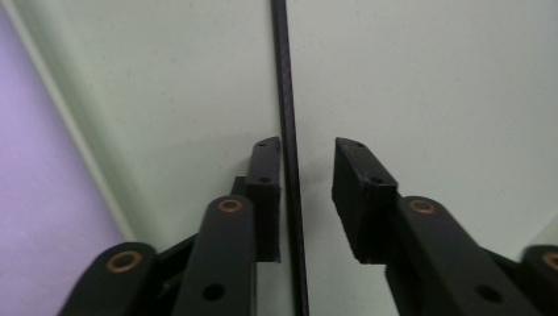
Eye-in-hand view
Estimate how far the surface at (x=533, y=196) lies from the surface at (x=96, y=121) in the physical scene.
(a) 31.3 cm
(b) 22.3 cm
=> (b)
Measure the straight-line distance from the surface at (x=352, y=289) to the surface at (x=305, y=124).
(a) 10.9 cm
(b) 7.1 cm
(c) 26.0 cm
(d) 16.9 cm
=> (b)
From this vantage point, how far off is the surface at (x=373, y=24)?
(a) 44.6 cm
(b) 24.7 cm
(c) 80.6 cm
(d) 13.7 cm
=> (d)
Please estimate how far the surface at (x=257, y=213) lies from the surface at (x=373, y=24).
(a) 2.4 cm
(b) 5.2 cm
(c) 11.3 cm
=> (c)
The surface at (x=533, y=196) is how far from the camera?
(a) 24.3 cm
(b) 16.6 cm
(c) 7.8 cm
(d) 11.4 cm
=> (b)
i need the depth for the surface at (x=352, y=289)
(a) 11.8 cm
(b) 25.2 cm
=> (a)
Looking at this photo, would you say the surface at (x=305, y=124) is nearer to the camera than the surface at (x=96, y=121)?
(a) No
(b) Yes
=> (a)
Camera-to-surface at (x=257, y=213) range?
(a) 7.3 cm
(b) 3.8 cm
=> (a)
